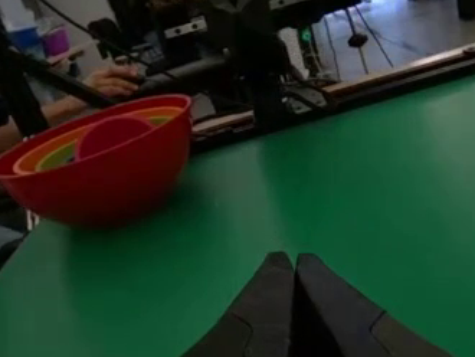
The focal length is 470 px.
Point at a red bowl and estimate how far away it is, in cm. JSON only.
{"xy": [102, 190], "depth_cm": 50.0}
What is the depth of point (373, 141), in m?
0.583
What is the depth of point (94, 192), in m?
0.498
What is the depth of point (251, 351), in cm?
6.2
